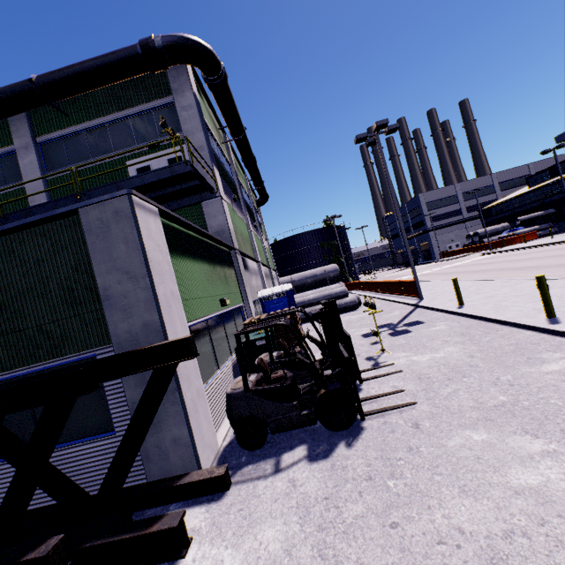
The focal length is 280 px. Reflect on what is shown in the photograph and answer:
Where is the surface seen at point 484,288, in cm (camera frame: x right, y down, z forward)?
(1033, 29, 1446)

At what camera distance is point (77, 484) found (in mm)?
4691

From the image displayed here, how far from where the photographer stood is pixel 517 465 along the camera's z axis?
11.3ft

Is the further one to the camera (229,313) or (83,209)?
(229,313)

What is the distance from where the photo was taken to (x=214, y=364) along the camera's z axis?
24.8 feet

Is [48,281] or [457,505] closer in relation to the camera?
[457,505]

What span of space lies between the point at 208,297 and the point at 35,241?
4.02 m

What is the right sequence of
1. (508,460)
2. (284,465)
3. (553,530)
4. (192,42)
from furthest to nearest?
(192,42) → (284,465) → (508,460) → (553,530)

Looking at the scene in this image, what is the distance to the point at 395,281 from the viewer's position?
2011 centimetres

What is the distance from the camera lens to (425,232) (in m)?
62.2

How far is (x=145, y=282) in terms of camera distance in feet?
15.8

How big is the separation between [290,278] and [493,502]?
2329 cm

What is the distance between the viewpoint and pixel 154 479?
189 inches

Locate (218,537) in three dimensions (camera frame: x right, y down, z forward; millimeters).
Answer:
(-809, 3221, 3572)

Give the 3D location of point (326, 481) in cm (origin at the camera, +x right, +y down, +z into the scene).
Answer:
(62, 285, 404)

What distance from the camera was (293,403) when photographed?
532 cm

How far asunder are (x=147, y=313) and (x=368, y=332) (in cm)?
970

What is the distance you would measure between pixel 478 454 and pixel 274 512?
2.82 metres

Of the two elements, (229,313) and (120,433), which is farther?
(229,313)

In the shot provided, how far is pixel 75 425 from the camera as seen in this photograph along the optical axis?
5.24m

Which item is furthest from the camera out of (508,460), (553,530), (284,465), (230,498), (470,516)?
(284,465)

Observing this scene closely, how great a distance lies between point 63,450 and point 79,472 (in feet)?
1.64

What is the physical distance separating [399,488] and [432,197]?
70560 millimetres
